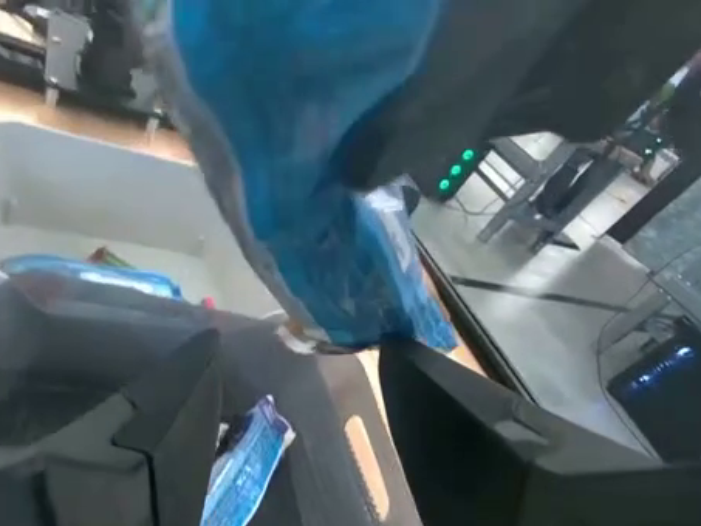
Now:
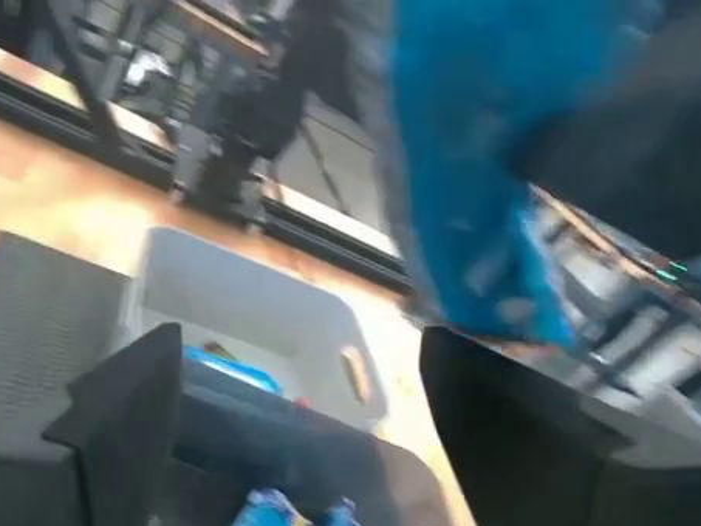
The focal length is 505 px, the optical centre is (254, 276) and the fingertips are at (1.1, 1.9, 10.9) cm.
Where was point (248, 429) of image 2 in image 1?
[138, 340]
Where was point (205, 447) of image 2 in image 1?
[84, 366]
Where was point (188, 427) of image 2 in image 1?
[58, 348]
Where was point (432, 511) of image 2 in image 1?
[357, 395]
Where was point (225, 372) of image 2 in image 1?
[109, 282]
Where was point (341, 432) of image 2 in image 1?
[249, 327]
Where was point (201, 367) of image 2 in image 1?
[77, 281]
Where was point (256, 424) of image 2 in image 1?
[148, 333]
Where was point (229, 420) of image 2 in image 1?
[115, 332]
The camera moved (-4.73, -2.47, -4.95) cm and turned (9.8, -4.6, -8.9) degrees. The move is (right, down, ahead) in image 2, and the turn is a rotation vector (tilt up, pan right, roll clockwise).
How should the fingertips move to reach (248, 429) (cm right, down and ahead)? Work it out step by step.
Match in image 1: (138, 340)
Lens distortion: small
Corrected for the turn = (138, 340) rotated by (-9.8, 4.6, 8.9) degrees = (161, 412)
Disparity in x = 161 − 248 = -87 px
Pixels from centre = 161 − 254 = -93 px
Depth = (focal length × move right − pixels from centre × move ahead) / disparity = (505 × (-4.73) − (-93) × (-4.95)) / (-87) = (-2388.65 − 460.35) / (-87) = -2849 / (-87) = 32.7 cm
Right of the camera = (x − centre x) × depth / focal length = (248 − 254) × 32.7 / 505 = -0.4 cm
Down from the camera = (y − centre y) × depth / focal length = (429 − 276) × 32.7 / 505 = 9.9 cm
Offset = (right, down, depth) − fingertips = (-0.4, 9.9, 32.7) − (1.1, 1.9, 10.9) = (-1.5, 8.0, 21.8) cm
Between the fingers? no
